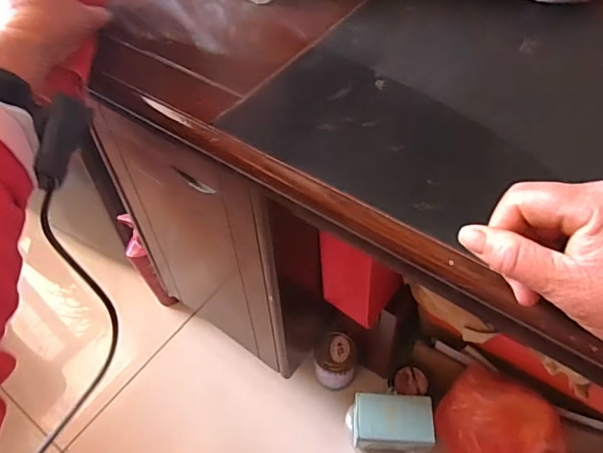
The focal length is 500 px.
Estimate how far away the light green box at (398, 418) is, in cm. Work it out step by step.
Endpoints: (351, 422), (434, 422)
Actual size ≈ 13.5 cm
Size in pixels = 434 - 351 = 83 px
Distance from the camera = focal length × actual size / size in pixels = 500 × 13.5 / 83 = 81.3 cm
